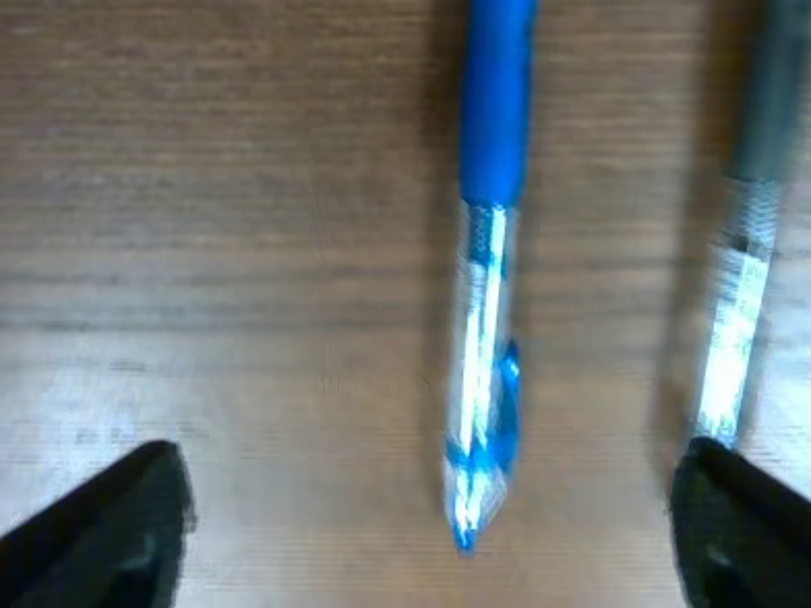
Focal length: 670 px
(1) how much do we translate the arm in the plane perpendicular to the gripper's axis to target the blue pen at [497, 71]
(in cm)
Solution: Shift it 1.0 cm right and 4.8 cm up.
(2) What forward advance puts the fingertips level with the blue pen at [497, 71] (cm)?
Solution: About 4.3 cm along the axis.
